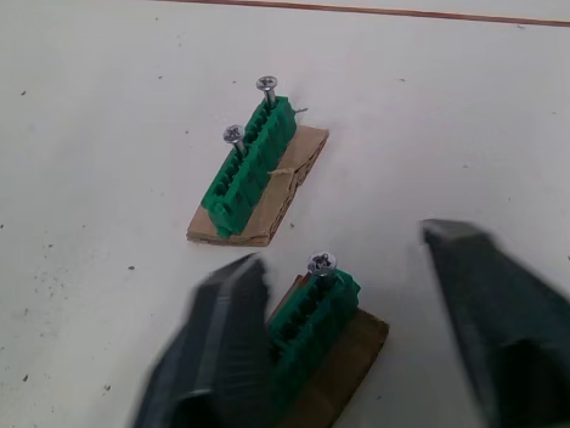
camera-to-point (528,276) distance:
74 mm
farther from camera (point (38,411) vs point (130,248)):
point (130,248)
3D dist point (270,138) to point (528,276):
89 mm
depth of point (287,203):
140 mm
